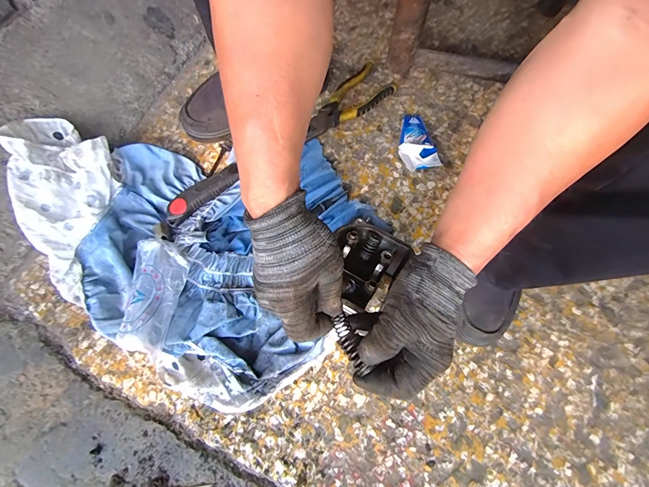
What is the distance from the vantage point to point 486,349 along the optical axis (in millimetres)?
478

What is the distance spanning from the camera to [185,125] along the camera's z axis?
0.512 meters

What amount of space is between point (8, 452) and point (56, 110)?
46.9cm

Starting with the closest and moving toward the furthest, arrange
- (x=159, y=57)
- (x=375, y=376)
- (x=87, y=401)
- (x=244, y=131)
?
(x=244, y=131), (x=375, y=376), (x=87, y=401), (x=159, y=57)

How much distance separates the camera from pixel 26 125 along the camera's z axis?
0.468 m

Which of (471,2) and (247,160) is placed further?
(471,2)

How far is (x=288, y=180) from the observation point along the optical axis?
0.264m

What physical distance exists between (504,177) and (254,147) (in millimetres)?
195

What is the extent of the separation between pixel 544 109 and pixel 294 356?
1.223 feet

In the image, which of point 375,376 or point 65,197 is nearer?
point 375,376

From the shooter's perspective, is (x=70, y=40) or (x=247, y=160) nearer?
(x=247, y=160)

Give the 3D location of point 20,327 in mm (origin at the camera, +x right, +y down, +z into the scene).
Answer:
(-417, 115, 457)

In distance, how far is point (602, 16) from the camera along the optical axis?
216 mm

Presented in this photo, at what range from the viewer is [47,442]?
0.429m

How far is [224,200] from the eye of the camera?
502 mm

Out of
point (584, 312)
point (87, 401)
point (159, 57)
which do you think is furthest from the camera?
point (159, 57)

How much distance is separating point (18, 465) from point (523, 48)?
1.028 meters

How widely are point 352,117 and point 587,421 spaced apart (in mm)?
562

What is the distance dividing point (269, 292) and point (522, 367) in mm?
404

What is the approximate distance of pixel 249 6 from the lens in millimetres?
233

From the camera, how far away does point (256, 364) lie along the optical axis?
0.439 metres

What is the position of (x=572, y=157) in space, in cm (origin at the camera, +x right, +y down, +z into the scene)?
(17.8, -6.2, 24.0)

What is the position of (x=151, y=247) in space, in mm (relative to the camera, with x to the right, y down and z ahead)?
(-240, 6, 464)
